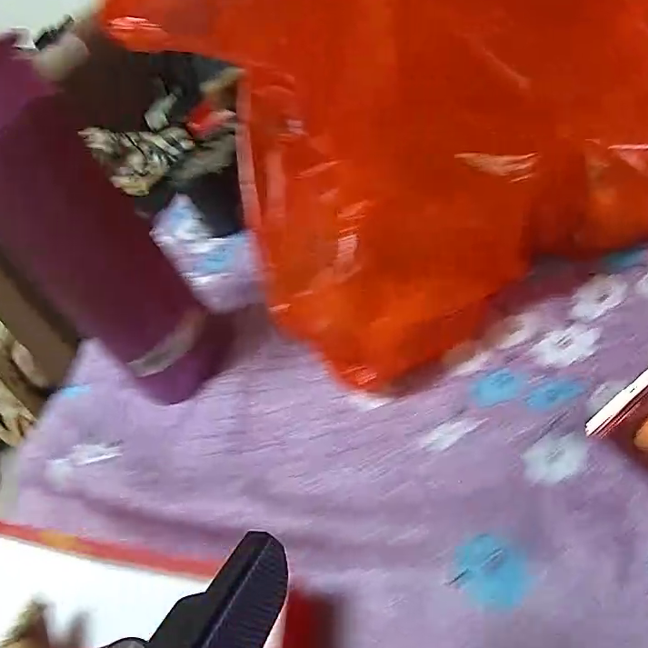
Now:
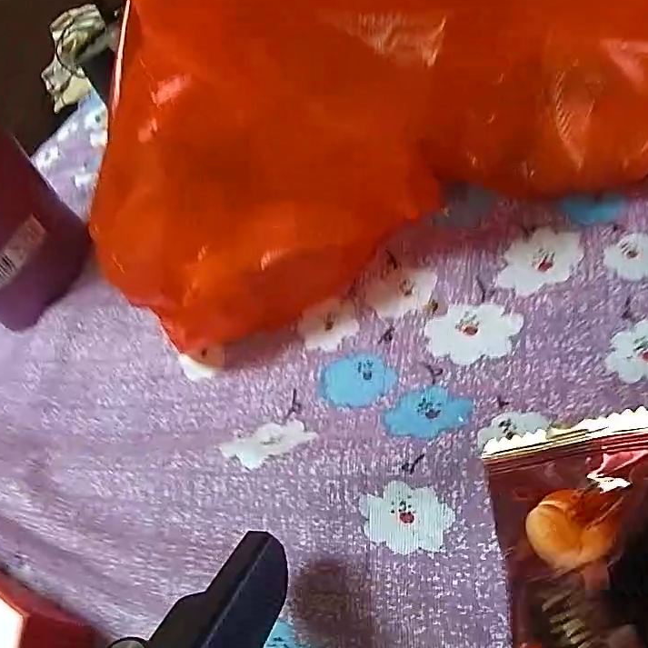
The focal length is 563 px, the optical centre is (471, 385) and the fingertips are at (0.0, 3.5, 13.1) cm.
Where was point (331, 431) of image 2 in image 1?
[491, 417]
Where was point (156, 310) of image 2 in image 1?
[340, 362]
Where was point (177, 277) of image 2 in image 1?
[361, 336]
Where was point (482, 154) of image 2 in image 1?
[549, 230]
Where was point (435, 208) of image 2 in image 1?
[525, 271]
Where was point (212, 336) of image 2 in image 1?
[384, 376]
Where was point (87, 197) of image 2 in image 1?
[219, 292]
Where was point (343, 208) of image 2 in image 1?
[472, 277]
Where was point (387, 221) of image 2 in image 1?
[500, 283]
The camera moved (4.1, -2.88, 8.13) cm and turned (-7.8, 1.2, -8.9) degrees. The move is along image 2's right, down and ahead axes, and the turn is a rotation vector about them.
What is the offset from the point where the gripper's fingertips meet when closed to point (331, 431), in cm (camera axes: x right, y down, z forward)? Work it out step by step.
Match in image 1: (491, 417)
Lens distortion: small
Corrected for the turn = (491, 417) rotated by (7.8, -1.2, 8.9) degrees = (480, 342)
Shift in x = 480 - 331 = 149 px
Pixels from centre = 480 - 471 = 9 px
Depth = (focal length · move right - pixels from centre · move ahead) / shift = (563 · 4.1 - 9 · 8.13) / 149 = (2308.3 - 73.17) / 149 = 2235.13 / 149 = 15.0 cm
Right of the camera = (x - centre x) · depth / focal length = (331 - 471) · 15.0 / 563 = -3.7 cm
Down from the camera = (y - centre y) · depth / focal length = (431 - 385) · 15.0 / 563 = 1.2 cm
Offset = (right, down, depth) - fingertips = (-3.7, 1.2, 15.0) - (0.0, 3.5, 13.1) = (-3.7, -2.3, 1.9) cm
Between the fingers? no
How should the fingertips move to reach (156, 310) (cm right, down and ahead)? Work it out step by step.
Match in image 1: (340, 362)
Lens distortion: too large to triangulate
Depth by eye ≈ 15.2 cm
Right of the camera ≈ -9.6 cm
Down from the camera ≈ -2.3 cm
Offset = (right, down, depth) - fingertips = (-9.6, -2.3, 15.2) - (0.0, 3.5, 13.1) = (-9.6, -5.8, 2.1) cm
Between the fingers? no
